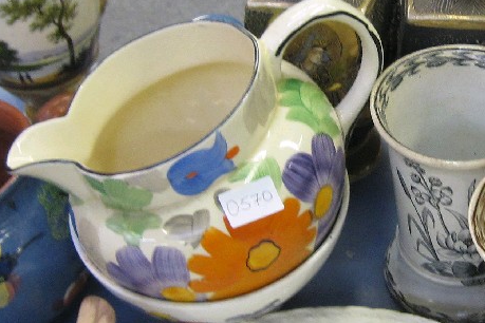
measured distance the white ceramic bowl @ (229, 305) to the surface at (452, 140) (mm) = 166
spatial distance the surface at (188, 260) to the cream jug with painted flowers @ (209, 151) (mm) = 56
the white ceramic bowl @ (229, 305) distance from viewpoint (mm) = 735
the cream jug with painted flowers z-depth (mm) = 700
the surface at (188, 260) depth estimate (mm) = 715
the surface at (452, 140) depth from viewpoint (mm) = 819
viewer distance to the surface at (32, 309) (mm) = 785
depth to the surface at (14, 305) (mm) = 774
